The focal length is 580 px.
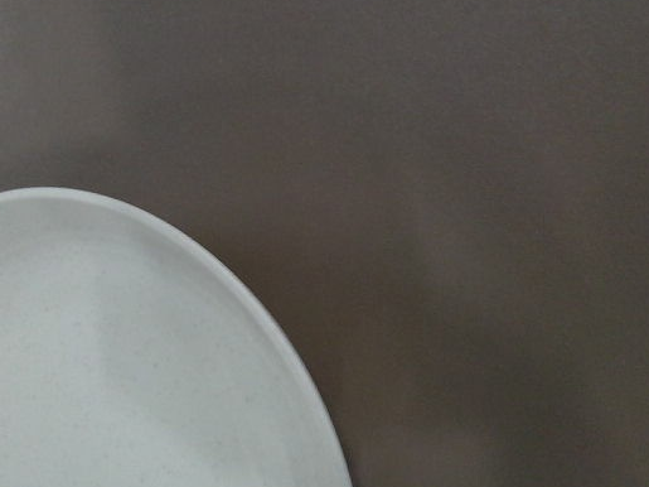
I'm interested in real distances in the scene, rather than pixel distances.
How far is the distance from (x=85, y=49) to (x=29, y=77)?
0.089 feet

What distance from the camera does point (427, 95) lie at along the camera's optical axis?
0.17 meters

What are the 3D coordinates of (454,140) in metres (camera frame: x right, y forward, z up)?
(0.038, 0.172, 0.030)

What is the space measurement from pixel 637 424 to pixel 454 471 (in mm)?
54

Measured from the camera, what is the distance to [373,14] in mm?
174

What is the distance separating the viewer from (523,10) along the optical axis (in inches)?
6.39

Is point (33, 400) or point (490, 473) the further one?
point (33, 400)

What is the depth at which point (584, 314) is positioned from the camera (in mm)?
168

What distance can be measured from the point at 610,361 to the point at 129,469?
0.16 meters

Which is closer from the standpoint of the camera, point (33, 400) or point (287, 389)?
point (287, 389)

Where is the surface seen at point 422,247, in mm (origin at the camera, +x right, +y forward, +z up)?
(30, 179, -1)

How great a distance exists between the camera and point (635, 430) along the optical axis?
0.17m

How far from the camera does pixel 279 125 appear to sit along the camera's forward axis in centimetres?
18.7

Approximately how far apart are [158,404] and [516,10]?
0.540ft

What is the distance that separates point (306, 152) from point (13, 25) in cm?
12.6

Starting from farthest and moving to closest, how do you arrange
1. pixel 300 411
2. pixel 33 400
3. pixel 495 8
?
pixel 33 400
pixel 300 411
pixel 495 8

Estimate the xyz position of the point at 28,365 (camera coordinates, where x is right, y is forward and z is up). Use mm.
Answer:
(-107, 207, -44)

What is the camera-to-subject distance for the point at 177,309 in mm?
191

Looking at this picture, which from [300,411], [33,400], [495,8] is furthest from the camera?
[33,400]

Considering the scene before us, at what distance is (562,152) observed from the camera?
0.538 ft

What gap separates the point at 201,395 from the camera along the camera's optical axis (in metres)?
0.19

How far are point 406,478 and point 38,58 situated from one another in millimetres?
197
